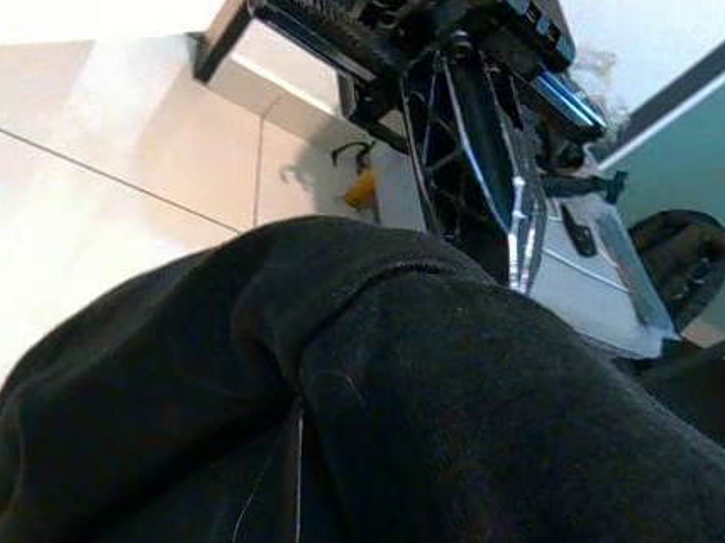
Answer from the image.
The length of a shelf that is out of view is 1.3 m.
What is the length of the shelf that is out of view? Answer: It is 1.3 m.
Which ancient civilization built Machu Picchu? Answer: Machu Picchu was built by the Inca civilization.
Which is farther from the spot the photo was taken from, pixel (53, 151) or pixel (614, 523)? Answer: pixel (53, 151)
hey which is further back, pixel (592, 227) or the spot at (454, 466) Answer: pixel (592, 227)
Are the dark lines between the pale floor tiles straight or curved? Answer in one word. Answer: Straight
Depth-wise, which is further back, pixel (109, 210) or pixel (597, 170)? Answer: pixel (597, 170)
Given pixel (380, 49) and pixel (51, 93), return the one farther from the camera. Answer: pixel (51, 93)
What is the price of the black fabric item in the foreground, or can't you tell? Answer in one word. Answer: Unknown
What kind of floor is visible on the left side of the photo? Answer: It is a pale, smooth floor with thin dark lines between large tiles.
